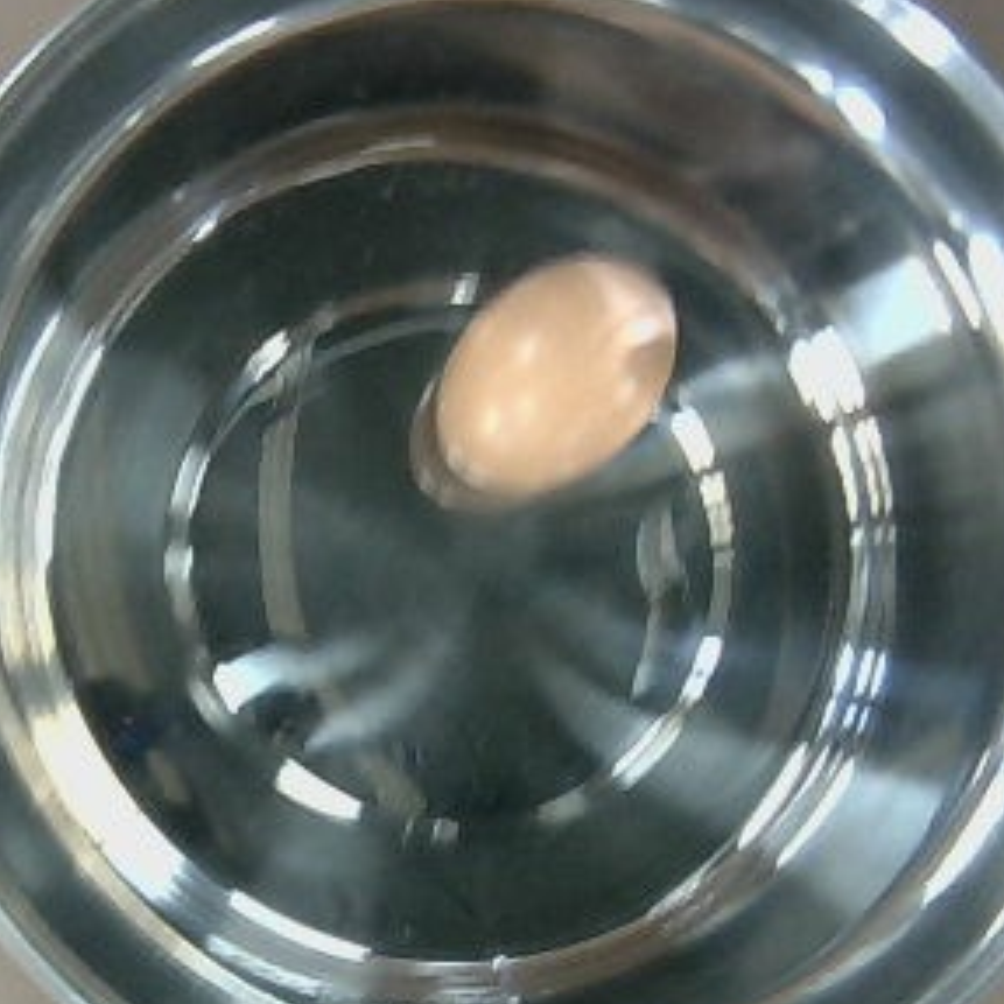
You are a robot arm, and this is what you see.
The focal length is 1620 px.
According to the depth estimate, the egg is 32 centimetres from the camera.
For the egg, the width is 4 centimetres.
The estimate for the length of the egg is 6 centimetres.
